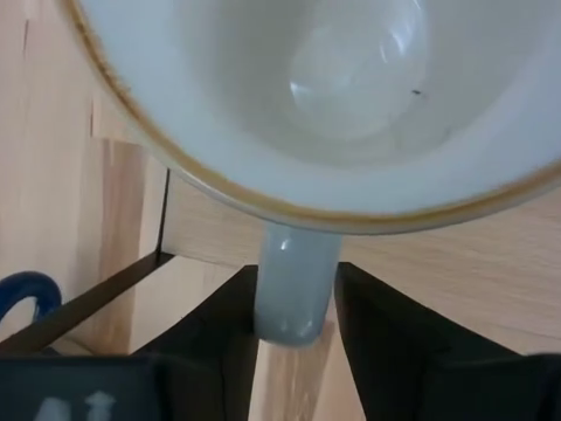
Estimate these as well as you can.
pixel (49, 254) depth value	24.8 cm
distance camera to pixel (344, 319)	9.8 cm
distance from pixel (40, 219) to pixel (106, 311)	7.6 cm
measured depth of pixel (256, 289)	8.8 cm
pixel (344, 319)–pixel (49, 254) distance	22.9 cm
